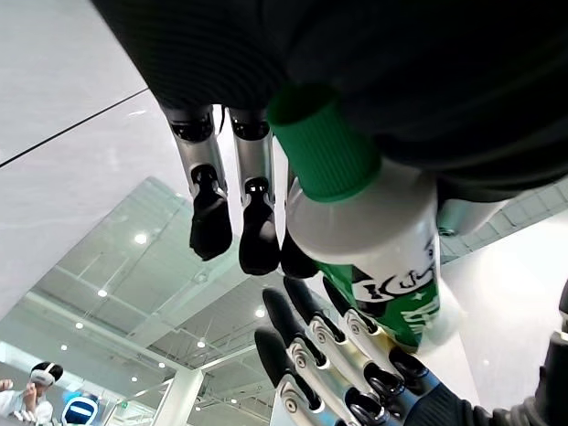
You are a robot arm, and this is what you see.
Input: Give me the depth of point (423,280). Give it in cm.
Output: 9.7 cm
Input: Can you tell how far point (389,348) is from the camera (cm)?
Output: 17.6 cm
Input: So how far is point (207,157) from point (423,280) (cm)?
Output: 10.5 cm
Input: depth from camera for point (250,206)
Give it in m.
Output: 0.146 m
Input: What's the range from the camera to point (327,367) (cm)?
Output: 17.5 cm
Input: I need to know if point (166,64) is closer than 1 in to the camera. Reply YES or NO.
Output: NO
